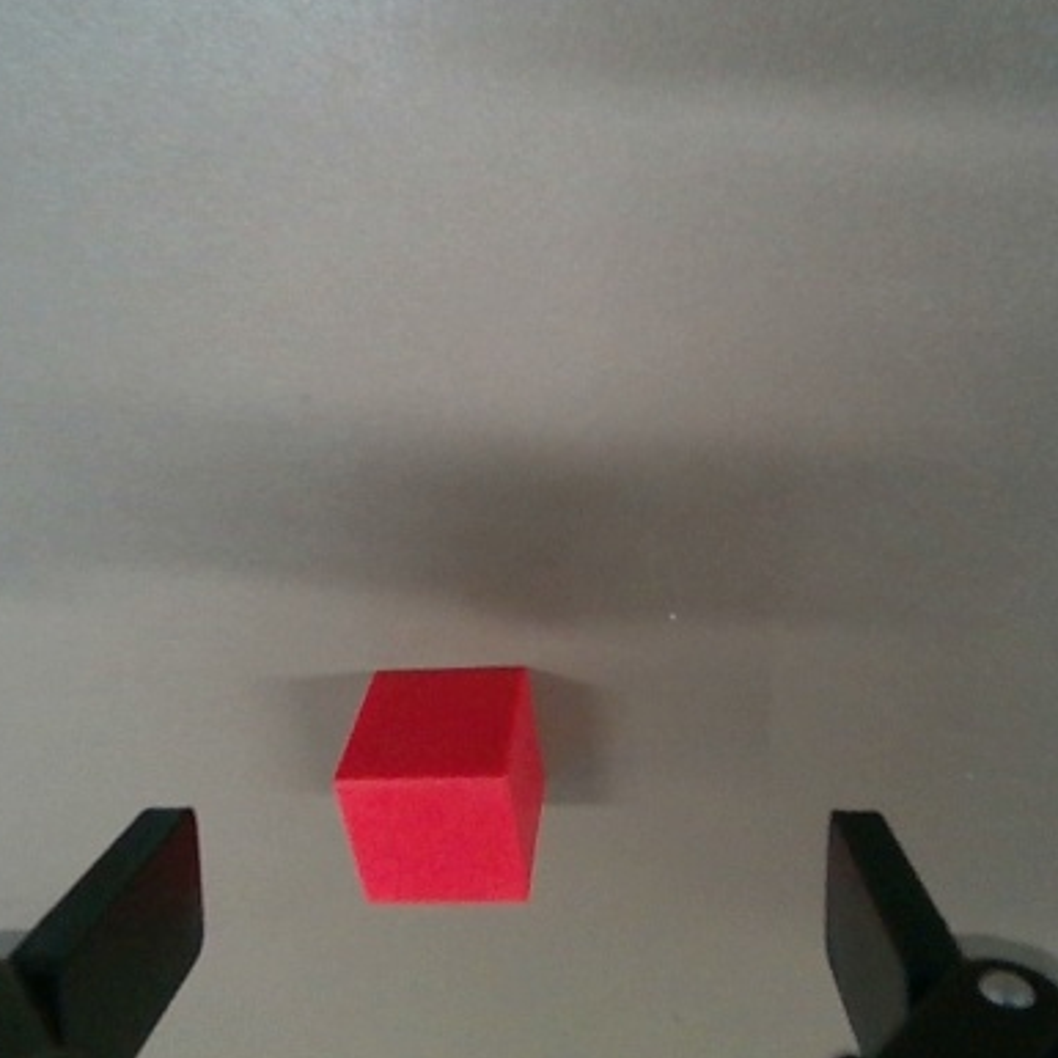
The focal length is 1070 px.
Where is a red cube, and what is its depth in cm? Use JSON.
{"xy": [443, 765], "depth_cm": 20.3}
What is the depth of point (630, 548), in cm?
21.1
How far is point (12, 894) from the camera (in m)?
0.273
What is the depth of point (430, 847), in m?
0.207
